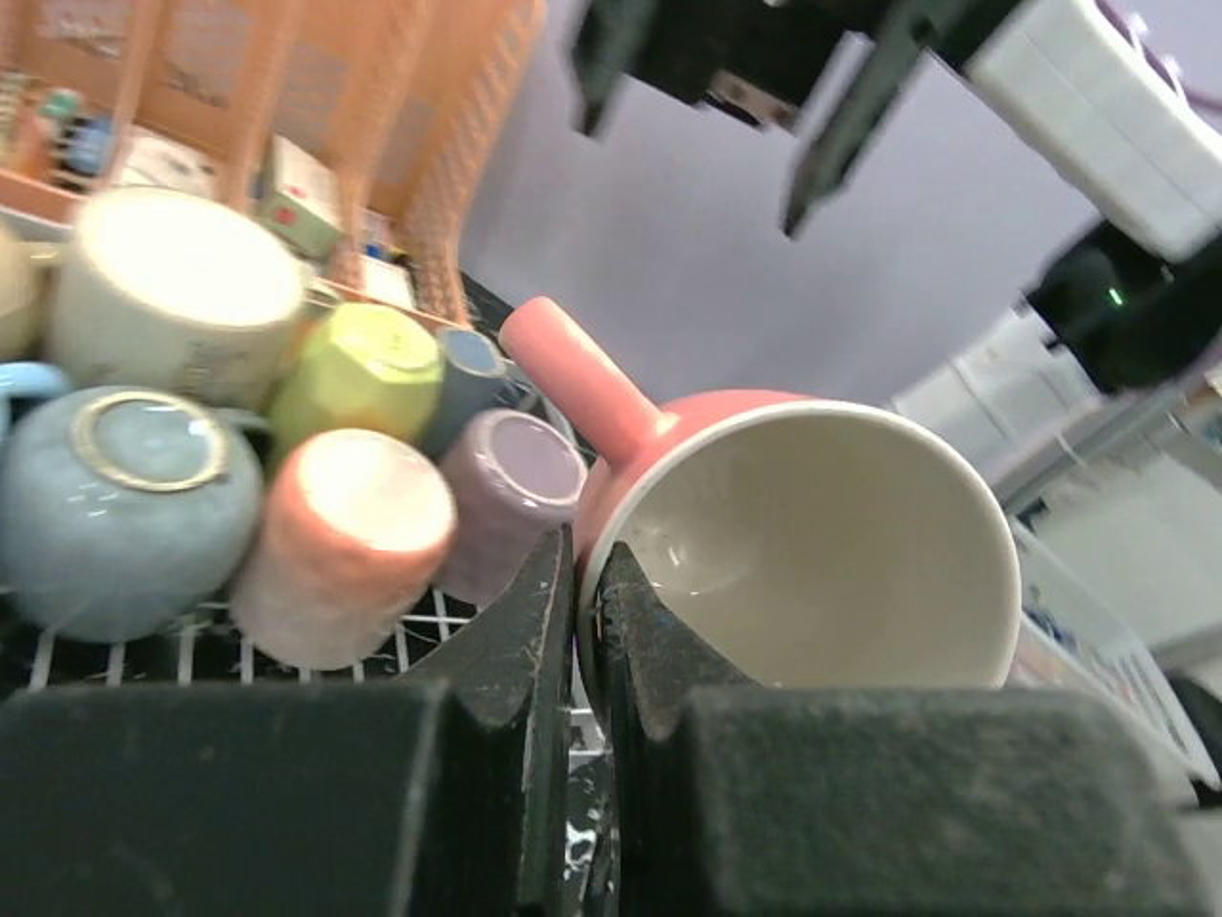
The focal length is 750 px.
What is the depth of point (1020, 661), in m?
0.80
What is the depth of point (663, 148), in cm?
73.7
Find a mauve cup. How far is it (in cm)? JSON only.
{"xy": [516, 476], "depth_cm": 40.8}
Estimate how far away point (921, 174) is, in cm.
69.9
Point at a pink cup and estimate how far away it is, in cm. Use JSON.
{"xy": [833, 549], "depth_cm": 17.1}
